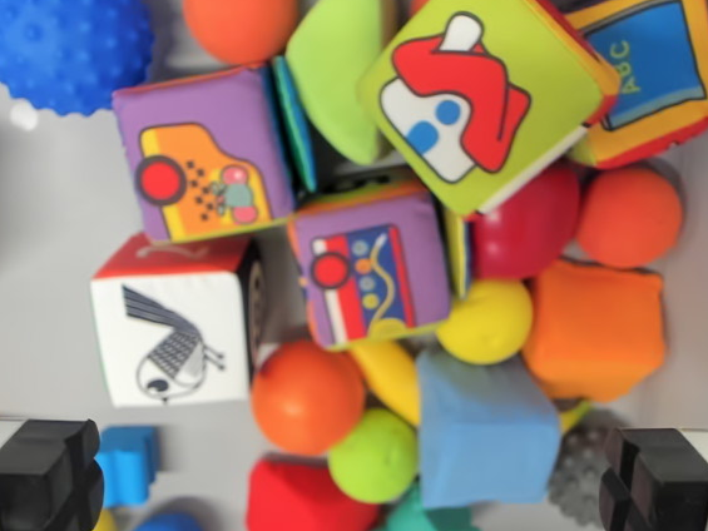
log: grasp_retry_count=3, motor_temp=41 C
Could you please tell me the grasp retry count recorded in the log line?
The grasp retry count recorded is 3.
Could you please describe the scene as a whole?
A jumble of colourful toys, including soft picture cubes, plain blocks and round objects, lies on a pale grey surface. Two dark gripper fingers reach in from the lower left and lower right edges.
How far is the orange ball near <308, 397> located from the red block near <301, 515>?
The distance is about 101 millimetres.
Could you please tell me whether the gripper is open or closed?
It is open.
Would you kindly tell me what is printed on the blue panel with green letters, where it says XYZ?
The green letters on the blue panel actually read ABC, not XYZ.
How far from the camera would you say the blue spiky ball near <62, 35> is?
Around 297 millimetres.
